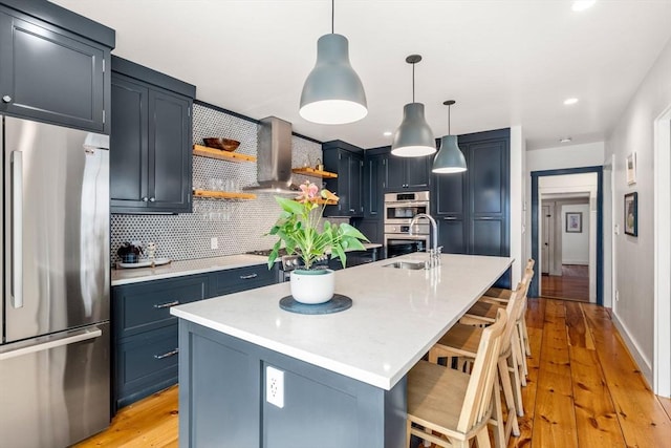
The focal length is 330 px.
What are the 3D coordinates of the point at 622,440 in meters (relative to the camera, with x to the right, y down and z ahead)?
(1.64, 1.24, 1.91)

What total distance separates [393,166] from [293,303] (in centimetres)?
412

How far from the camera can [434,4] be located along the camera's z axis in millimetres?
1835

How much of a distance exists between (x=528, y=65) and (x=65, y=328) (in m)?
3.53

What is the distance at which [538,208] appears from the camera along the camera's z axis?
5.57 meters

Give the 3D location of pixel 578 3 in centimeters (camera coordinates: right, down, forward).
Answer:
(132, -120, 181)

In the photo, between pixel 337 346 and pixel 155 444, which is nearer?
pixel 337 346

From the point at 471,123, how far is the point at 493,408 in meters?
3.31

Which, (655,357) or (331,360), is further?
(655,357)

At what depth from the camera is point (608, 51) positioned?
92.2 inches

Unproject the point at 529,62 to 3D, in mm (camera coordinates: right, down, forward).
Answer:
(1459, -1211, 2498)

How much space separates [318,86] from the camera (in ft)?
4.94

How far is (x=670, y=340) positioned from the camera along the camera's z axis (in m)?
2.36

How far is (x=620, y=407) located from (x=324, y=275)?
2.36m

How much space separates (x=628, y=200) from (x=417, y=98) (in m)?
2.31

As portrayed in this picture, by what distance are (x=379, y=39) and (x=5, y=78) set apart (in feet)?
6.72

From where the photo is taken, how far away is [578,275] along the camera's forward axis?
799cm

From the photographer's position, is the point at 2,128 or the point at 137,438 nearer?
the point at 2,128

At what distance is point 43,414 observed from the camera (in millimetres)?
1749

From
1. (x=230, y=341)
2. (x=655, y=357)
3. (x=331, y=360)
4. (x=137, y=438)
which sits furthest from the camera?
(x=655, y=357)

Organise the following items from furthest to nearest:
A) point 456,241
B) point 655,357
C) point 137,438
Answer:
point 456,241
point 655,357
point 137,438

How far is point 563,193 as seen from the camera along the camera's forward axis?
5707mm

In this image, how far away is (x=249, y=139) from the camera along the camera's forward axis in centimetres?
386
